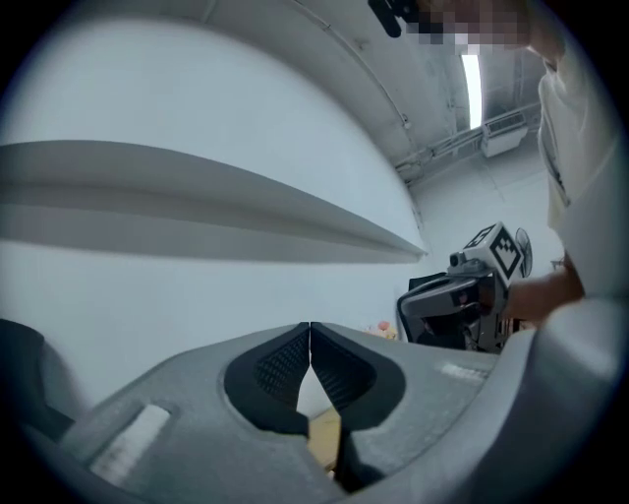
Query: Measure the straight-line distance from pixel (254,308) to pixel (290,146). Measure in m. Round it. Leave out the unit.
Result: 0.51
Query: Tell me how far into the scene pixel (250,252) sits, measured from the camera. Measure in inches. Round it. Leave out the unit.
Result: 17
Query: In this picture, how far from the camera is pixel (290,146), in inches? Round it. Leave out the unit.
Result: 16
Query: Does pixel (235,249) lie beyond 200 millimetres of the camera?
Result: yes
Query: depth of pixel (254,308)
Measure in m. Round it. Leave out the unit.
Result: 0.39
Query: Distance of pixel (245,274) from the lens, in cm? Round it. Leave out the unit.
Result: 40
